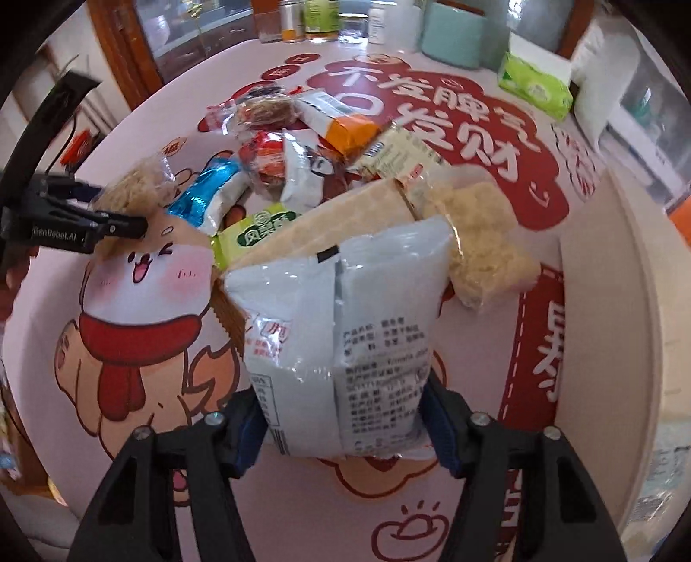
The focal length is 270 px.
What distance is the white snack packet located at [345, 324] from the camera at, in cm? A rough figure will do.
Approx. 8 cm
From where this photo was taken, how far away is the bag located at [138, 190], in cm? A rough figure will do.
Approx. 15 cm
The spot at [480, 219]: less than 30 cm from camera? True or false?
True
Quick one: depth of the blue packet located at [207, 194], in cm? A rough figure will do.
Approx. 15 cm
Which is further off, the spot at [560, 228] or the spot at [455, 215]?
The spot at [560, 228]
Distance of the spot at [521, 202] from the lens, in cm? A rough figure will do.
Approx. 18 cm
